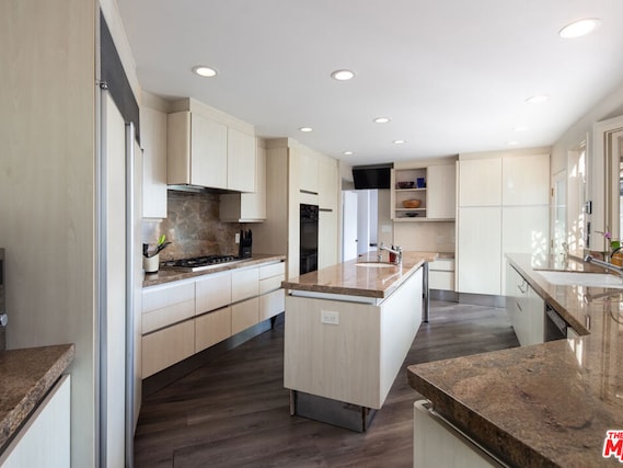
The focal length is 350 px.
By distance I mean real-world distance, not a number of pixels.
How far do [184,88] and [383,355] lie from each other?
7.92 feet

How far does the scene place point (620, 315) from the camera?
4.56 ft

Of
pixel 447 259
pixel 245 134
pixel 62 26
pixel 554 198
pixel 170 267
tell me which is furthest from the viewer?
pixel 447 259

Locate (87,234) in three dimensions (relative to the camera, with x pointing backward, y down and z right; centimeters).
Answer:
(-109, 0, -72)

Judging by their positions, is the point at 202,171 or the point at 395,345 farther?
the point at 202,171

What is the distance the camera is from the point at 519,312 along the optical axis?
3.19 m

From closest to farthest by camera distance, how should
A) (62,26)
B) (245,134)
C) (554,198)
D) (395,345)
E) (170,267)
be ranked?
(62,26)
(395,345)
(170,267)
(245,134)
(554,198)

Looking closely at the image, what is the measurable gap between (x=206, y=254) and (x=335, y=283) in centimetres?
203

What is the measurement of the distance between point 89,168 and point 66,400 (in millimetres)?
719

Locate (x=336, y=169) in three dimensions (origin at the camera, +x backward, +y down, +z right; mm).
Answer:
(-5758, -1073, 413)

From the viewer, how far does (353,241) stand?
6711 mm

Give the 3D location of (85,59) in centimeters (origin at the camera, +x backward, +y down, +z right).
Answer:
(-110, -56, -72)

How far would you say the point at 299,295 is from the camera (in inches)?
85.5

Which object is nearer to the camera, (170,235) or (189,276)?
(189,276)

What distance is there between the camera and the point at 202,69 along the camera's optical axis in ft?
7.72

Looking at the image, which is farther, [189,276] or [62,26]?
[189,276]

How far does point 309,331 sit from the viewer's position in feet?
7.03

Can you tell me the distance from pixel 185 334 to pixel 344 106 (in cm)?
236

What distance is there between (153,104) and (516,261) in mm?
3598

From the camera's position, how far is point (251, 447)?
1.92m

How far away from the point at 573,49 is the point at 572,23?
1.14 feet

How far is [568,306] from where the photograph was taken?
5.02 ft

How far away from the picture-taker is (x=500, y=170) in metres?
5.05
